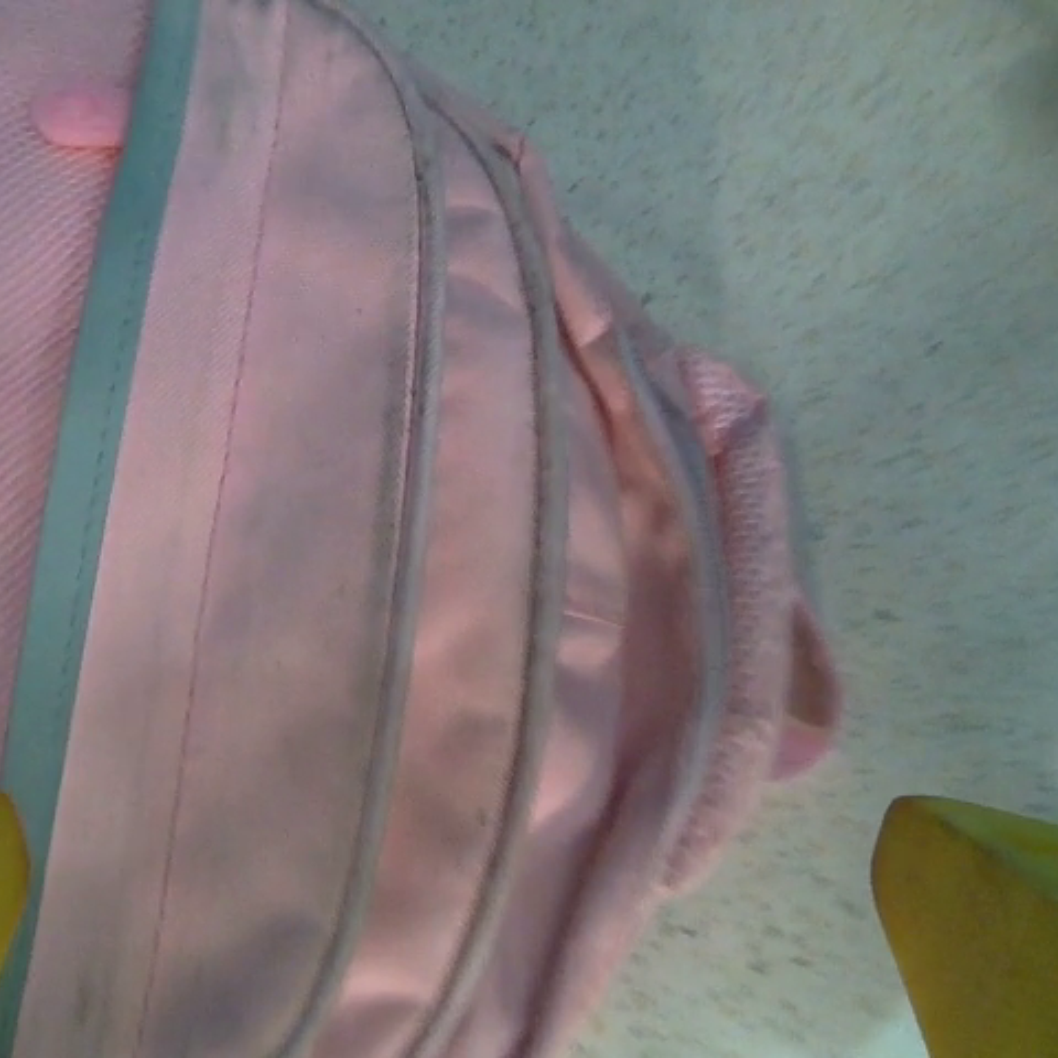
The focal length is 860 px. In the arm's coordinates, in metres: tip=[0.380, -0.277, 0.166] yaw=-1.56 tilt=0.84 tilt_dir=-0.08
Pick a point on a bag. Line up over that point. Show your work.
Bag: at (278, 552)
Going straight down, the gripper lands at: (410, 845)
Gap right in the image ~ -0.025 m
Gap up in the image ~ 0.045 m
Image right, in the arm's axes = (cos(yaw), sin(yaw)) = (cos(-1.56), sin(-1.56)) = (0.011, -1.000)
Image up, in the arm's axes = (-sin(yaw), cos(yaw)) = (1.000, 0.011)
Move = gap right * image right + gap up * image up = -0.025 * (0.011, -1.000) + 0.045 * (1.000, 0.011) = (0.045, 0.025) m
Target = tip + move = (0.380, -0.277) + (0.045, 0.025) = (0.425, -0.252) m
Distance to move = sqrt(0.045**2 + 0.025**2) = 0.051 m
Lined up before the move (within 0.02 m)? 0.051 >= 0.02, so no
